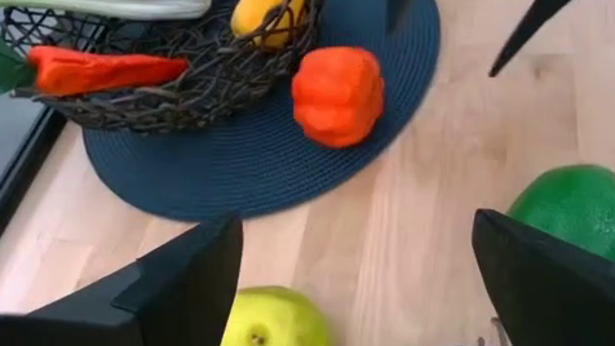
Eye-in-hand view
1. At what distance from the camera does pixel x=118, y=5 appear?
0.406 m
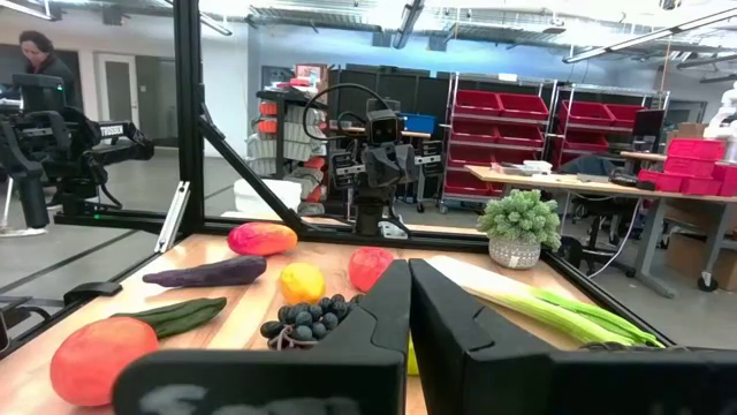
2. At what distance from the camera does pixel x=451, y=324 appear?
0.066 m
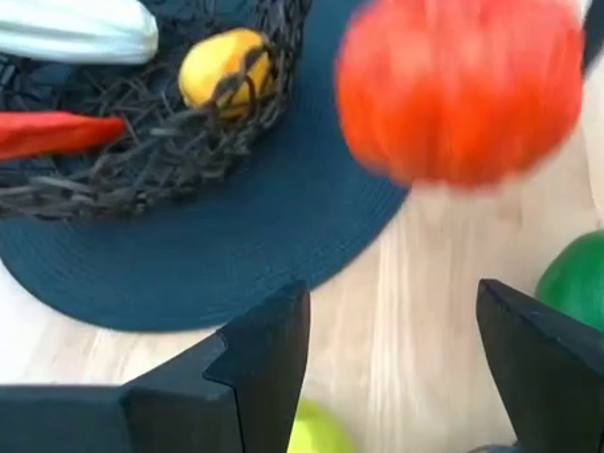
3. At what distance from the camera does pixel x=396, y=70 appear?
0.115 m
